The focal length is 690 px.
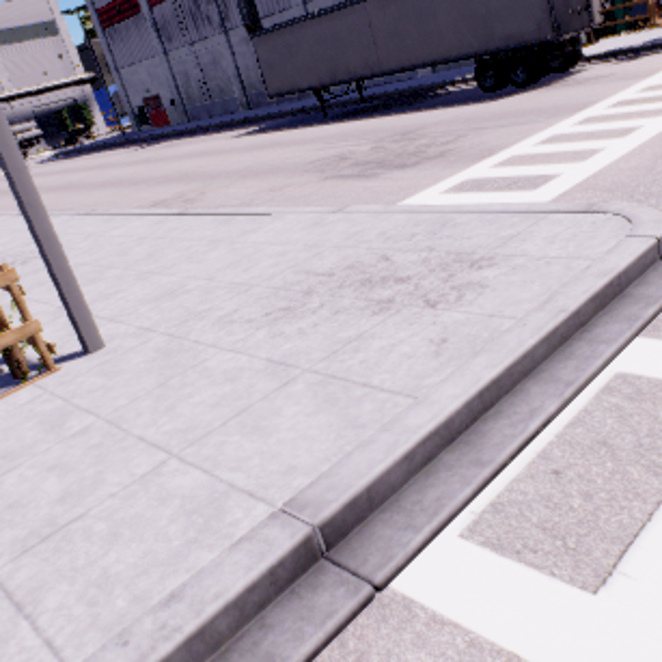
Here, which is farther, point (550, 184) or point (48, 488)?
point (550, 184)

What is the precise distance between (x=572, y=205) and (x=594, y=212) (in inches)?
15.6

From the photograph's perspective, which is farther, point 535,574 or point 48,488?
point 48,488

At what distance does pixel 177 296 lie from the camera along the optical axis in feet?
28.6

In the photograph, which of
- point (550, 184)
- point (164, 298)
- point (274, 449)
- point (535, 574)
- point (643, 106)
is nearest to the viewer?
point (535, 574)

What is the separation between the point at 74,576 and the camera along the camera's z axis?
4.05m

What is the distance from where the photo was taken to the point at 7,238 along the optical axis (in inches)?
702

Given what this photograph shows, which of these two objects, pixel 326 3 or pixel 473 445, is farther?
pixel 326 3

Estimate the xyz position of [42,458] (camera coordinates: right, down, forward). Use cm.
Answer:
(-219, 97, 557)

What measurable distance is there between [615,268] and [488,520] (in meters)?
2.91

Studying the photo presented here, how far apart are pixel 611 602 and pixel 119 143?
171ft

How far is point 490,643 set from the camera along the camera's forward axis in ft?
10.2

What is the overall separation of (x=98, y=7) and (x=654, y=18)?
43.4 meters

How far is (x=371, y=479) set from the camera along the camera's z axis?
13.2 feet

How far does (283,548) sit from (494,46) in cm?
2075

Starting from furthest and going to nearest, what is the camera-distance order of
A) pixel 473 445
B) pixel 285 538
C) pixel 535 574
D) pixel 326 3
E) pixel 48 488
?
pixel 326 3 → pixel 48 488 → pixel 473 445 → pixel 285 538 → pixel 535 574

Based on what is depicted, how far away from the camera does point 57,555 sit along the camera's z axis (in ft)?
14.1

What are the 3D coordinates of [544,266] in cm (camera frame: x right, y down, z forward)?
(200, -61, 625)

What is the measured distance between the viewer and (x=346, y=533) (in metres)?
3.94

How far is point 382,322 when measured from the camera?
612cm

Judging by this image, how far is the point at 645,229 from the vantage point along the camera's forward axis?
6307 mm

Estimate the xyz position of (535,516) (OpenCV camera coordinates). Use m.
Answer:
(1.13, 1.01, 3.73)

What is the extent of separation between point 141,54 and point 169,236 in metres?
45.2
